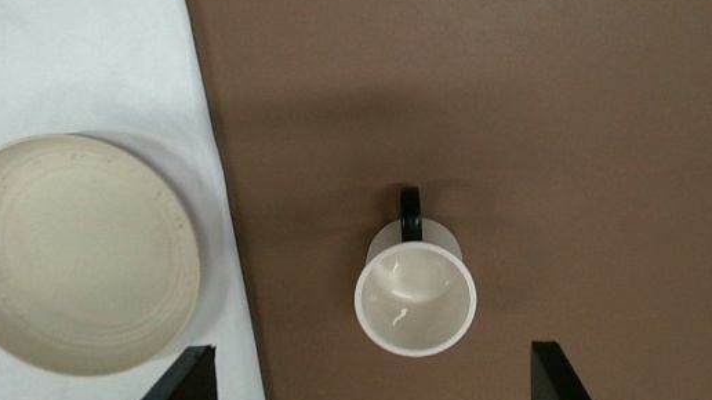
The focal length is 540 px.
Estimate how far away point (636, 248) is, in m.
0.496
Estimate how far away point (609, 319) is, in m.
0.510
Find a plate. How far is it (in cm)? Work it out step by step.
Location: (82, 258)
Edges: (82, 137), (82, 374)
Size in pixels = 374 − 137 = 237 px
Physical size ≈ 22.2 cm
Distance = focal length × physical size ÷ size in pixels = 540 × 22.2 ÷ 237 = 50.6 cm
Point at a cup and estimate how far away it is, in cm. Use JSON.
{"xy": [416, 290], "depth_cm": 50.2}
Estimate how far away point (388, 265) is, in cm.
49.7
